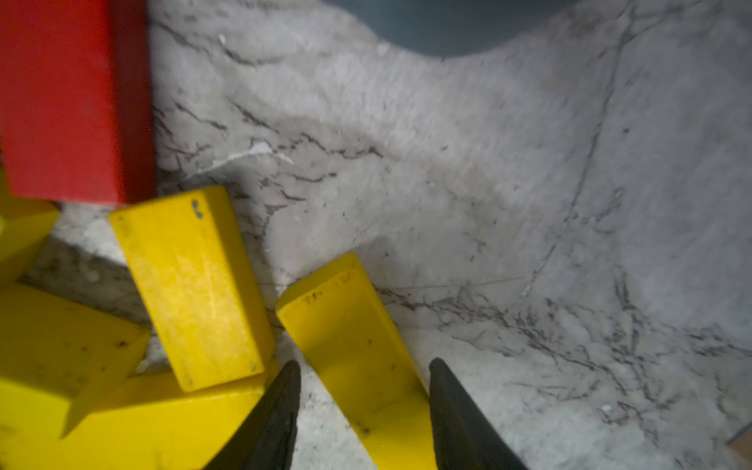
If a cursor that belongs on the yellow bar at (178, 234) sat on the long yellow block at (333, 315) instead, which way would it be off, right or left?
Answer: right
After spinning the image half a turn, is the yellow bar at (178, 234) on the left-hand side?
Answer: no
With y measured upward from the image's bottom edge, which of the long yellow block at (333, 315) or the yellow bar at (178, 234) comes first when sorting by y descending?
Answer: the yellow bar
